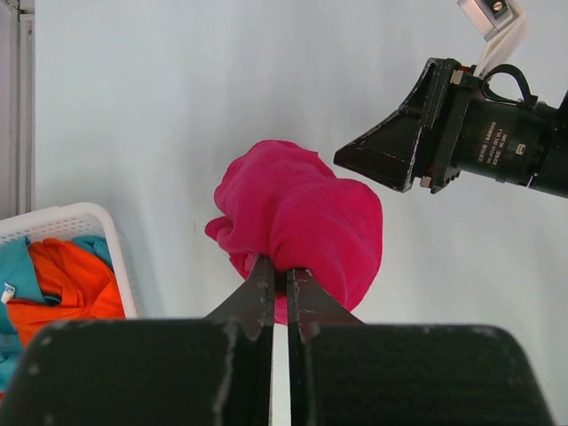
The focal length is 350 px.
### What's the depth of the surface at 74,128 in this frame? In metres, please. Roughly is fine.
0.53 m.

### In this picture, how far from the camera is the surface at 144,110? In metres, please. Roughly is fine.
0.53 m.

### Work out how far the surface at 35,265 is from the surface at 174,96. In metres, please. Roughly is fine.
0.30 m.

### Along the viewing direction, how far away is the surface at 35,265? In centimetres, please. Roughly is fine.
42 cm.

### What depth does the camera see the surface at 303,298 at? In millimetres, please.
90 mm.

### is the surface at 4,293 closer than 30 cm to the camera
No.

